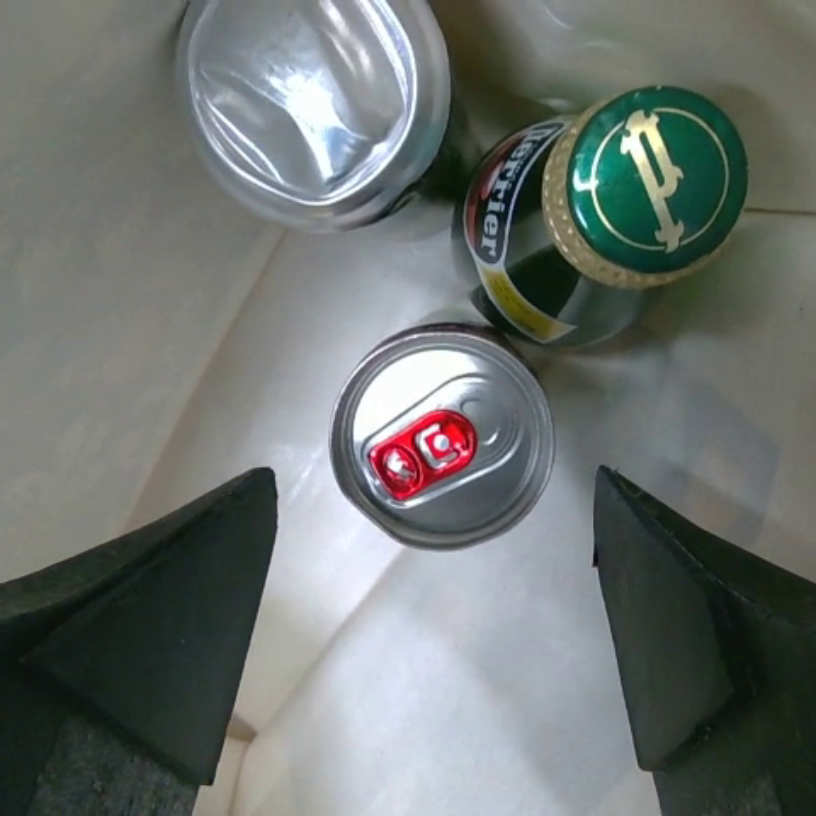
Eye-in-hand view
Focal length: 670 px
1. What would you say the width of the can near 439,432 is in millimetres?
52
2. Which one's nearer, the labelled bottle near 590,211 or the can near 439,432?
labelled bottle
